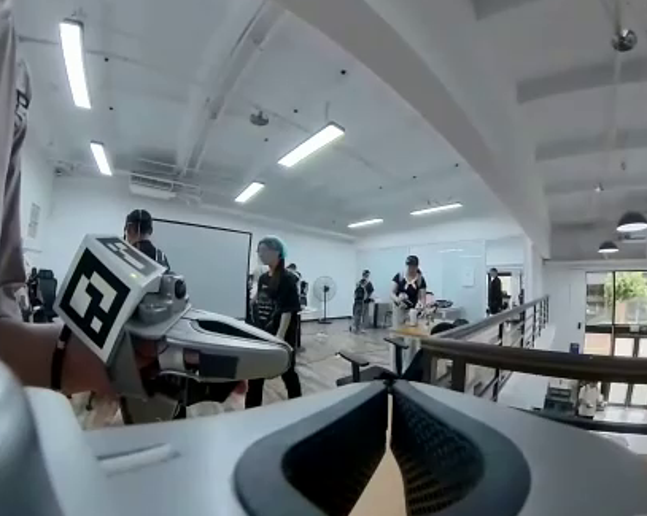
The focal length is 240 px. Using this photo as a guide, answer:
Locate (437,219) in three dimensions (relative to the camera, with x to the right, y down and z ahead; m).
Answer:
(2.824, -1.001, 5.501)

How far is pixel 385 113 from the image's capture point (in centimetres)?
318.3

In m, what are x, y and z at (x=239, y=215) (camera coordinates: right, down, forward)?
(-2.070, -1.034, 5.974)

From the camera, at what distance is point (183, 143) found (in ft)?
13.081

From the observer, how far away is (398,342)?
1948 millimetres

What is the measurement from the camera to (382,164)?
474.5 centimetres

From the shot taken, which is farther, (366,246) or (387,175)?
(366,246)

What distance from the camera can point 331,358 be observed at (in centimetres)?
388.0

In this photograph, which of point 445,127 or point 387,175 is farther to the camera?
point 387,175

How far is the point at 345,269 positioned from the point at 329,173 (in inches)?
109.79

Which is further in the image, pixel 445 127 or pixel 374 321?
pixel 374 321

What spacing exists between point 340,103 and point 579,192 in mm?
5166

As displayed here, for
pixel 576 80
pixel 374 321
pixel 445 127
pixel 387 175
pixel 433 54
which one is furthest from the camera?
pixel 374 321

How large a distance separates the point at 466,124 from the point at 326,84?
2346mm

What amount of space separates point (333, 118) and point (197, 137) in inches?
88.74

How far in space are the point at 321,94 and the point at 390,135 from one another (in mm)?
1381

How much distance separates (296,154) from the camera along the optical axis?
3008 mm

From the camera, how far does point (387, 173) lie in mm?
5047

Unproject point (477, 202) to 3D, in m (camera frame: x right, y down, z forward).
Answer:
(3.542, -1.380, 4.770)

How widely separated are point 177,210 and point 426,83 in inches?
225.90

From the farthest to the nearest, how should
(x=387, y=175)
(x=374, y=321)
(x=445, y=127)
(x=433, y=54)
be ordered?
(x=374, y=321), (x=387, y=175), (x=445, y=127), (x=433, y=54)

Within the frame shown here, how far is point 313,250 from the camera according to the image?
21.925 ft

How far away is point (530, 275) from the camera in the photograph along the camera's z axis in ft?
12.331
